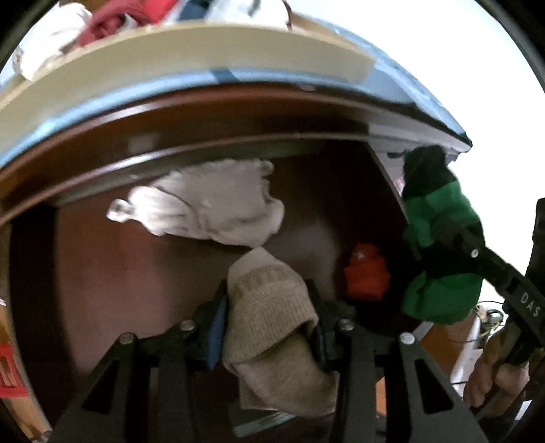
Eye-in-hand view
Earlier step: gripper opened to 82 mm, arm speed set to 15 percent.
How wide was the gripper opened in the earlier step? 82 mm
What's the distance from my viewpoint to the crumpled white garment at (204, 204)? 7.4 inches
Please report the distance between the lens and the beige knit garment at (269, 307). 3.4 inches
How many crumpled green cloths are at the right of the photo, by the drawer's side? One
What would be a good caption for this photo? A robot gripper reaches over crumpled cloths in a dark wooden drawer.
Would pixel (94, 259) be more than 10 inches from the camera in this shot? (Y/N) N
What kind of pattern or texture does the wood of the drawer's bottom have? Dark brown wood grain
